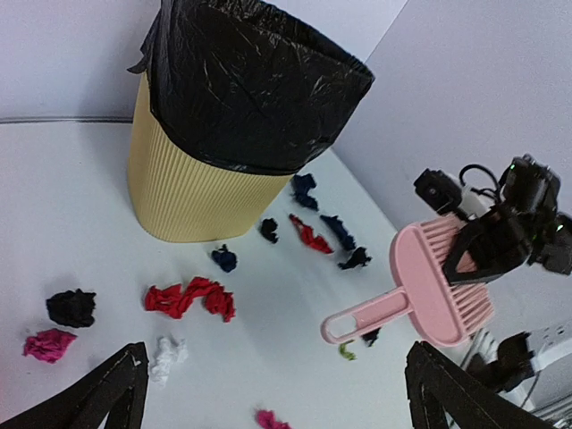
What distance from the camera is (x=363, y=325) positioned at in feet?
0.675

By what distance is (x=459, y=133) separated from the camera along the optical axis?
2.030ft

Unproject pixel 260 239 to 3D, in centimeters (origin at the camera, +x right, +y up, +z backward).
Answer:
(-2.7, -4.9, -49.0)

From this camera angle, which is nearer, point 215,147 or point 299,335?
point 215,147

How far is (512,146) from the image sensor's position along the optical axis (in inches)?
20.74

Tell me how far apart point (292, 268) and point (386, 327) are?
202 millimetres

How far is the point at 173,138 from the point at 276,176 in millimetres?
134

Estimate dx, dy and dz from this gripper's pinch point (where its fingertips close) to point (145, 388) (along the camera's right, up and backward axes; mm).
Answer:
(-48, -12, 3)

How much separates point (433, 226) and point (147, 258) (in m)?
0.338

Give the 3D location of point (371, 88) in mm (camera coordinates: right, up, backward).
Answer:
(264, 340, -785)

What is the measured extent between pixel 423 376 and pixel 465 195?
10.63 inches

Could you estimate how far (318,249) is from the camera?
0.537 meters

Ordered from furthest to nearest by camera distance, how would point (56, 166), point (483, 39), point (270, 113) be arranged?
point (483, 39) → point (56, 166) → point (270, 113)

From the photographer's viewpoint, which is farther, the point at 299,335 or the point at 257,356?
the point at 299,335

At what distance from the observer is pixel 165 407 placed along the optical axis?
0.837 feet

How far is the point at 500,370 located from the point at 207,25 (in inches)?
25.74

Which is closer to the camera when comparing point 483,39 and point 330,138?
point 330,138

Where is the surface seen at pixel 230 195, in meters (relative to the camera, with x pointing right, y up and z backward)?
(-0.058, 0.017, -0.367)

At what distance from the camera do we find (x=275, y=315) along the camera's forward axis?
404 mm

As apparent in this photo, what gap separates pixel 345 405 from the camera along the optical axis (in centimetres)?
34.8

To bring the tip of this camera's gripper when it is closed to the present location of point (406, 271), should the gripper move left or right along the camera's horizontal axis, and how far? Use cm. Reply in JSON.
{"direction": "right", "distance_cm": 10.6}

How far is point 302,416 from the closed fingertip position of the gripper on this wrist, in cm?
30.0

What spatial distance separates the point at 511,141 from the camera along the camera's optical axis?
20.76 inches

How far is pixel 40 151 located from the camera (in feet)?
1.243

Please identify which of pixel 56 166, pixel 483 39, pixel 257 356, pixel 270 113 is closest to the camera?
pixel 270 113

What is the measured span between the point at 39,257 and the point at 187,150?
22.8 cm

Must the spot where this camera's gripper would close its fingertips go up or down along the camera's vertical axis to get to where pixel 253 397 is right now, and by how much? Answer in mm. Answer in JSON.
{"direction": "down", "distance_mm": 165}
